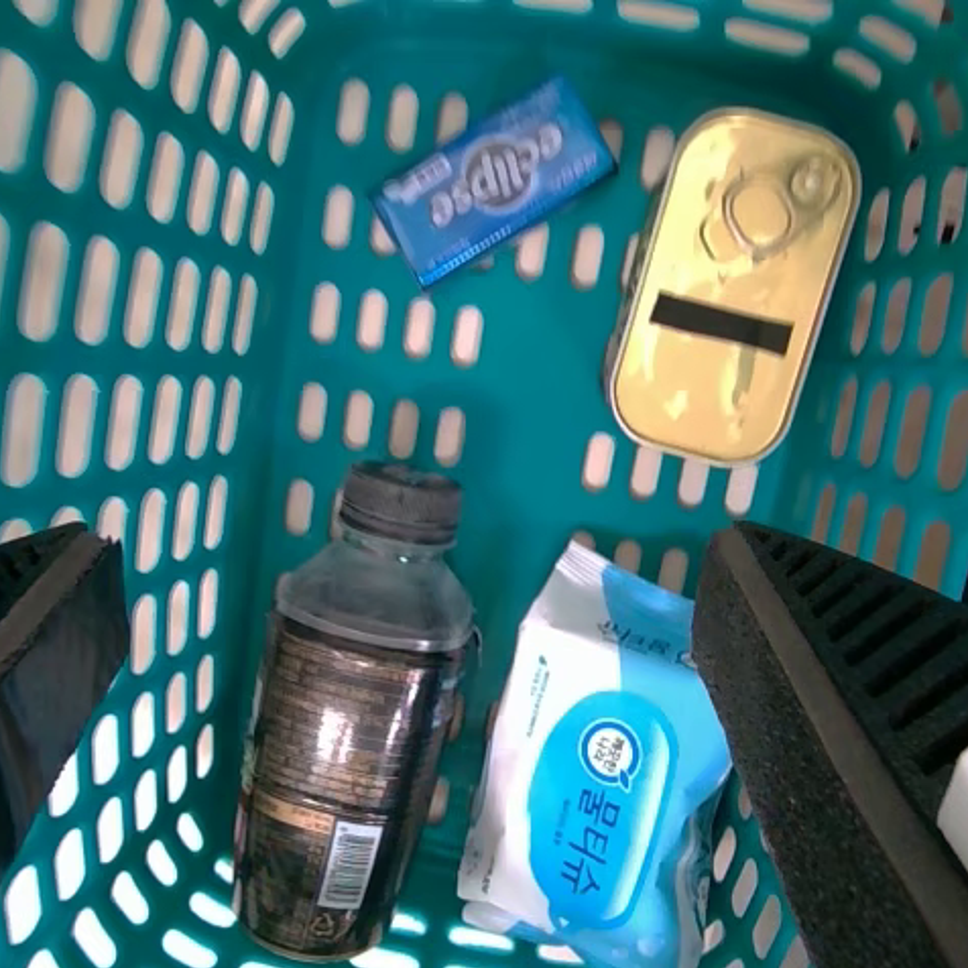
Operator: From the camera's view, does putting your hand on the left side of the bottle at column 373, row 621 and pushing move the bottle at column 373, row 621 toward the blue-and-white packet at column 609, row 767? Return JSON.
Robot: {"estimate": "yes"}
Operator: If a pointer moved straight across the picture from left to right, would it pass the blue-and-white packet at column 609, row 767 before the bottle at column 373, row 621? Return JSON.
Robot: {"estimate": "no"}
